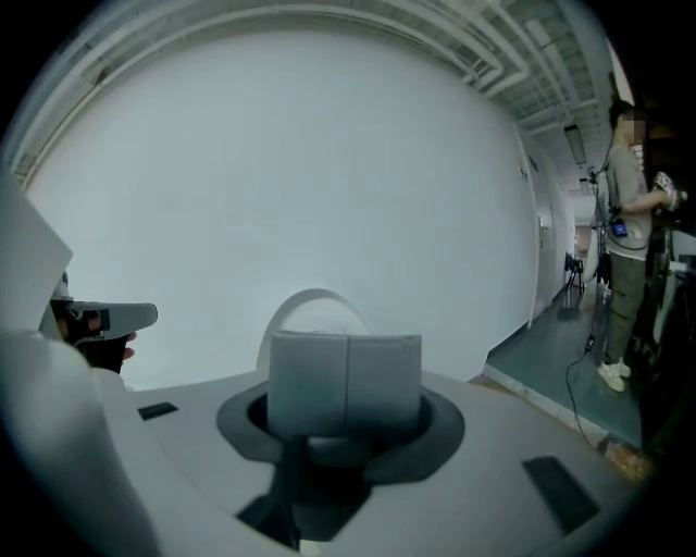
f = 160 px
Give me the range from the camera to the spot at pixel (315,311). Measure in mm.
485
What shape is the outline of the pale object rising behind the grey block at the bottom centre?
A rounded arch
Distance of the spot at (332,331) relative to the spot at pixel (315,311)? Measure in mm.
77
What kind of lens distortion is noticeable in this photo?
Fisheye distortion, with curved lines
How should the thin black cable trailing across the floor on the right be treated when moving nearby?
Steer clear of it so that it doesn't get snagged or pulled.
